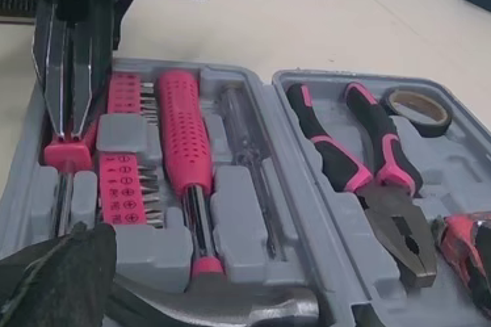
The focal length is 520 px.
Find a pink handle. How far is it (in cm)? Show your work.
Location: (188, 159)
Edges: (161, 135), (204, 131)
Span in pixels = sqrt((204 - 161)^2 + (135 - 131)^2) = 43 px
Actual span: about 2.0 cm
Depth = focal length * actual span / span in pixels = 520 * 2.0 / 43 = 24.2 cm
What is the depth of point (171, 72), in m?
0.290
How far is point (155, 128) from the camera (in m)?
0.249
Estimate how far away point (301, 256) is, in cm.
20.3
